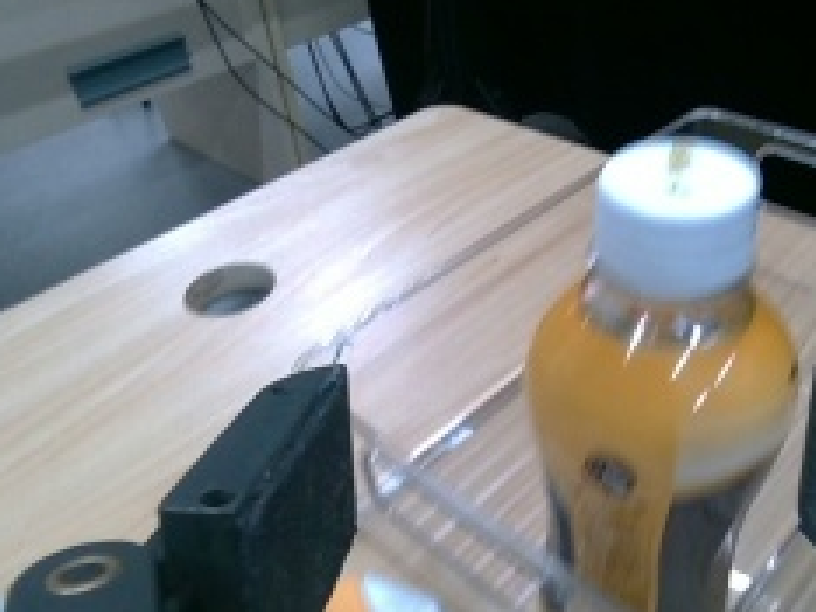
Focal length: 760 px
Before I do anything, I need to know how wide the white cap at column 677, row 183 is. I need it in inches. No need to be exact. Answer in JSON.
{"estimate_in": 1}
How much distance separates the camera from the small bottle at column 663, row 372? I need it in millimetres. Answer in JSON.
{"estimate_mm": 145}
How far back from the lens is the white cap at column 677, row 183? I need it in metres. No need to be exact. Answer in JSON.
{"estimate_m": 0.14}
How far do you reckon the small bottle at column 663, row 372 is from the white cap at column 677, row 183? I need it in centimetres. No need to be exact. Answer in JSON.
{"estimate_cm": 4}
